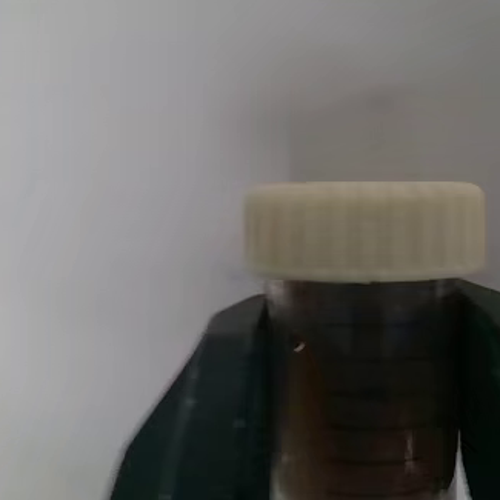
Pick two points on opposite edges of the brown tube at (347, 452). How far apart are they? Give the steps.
True size ≈ 2.5 cm
Edges: (278, 453), (455, 452)
Size in pixels = sqrt((455 - 278)^2 + (453 - 452)^2) = 177 px
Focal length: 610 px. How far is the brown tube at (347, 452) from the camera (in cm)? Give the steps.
Depth = focal length * true size / size in pixels = 610 * 2.5 / 177 = 8.6 cm
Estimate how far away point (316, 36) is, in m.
0.100
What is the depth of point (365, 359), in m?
0.078
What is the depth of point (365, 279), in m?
0.076
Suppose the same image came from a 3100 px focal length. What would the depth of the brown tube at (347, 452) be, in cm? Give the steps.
Depth = focal length * true size / size in pixels = 3100 * 2.5 / 177 = 43.8 cm
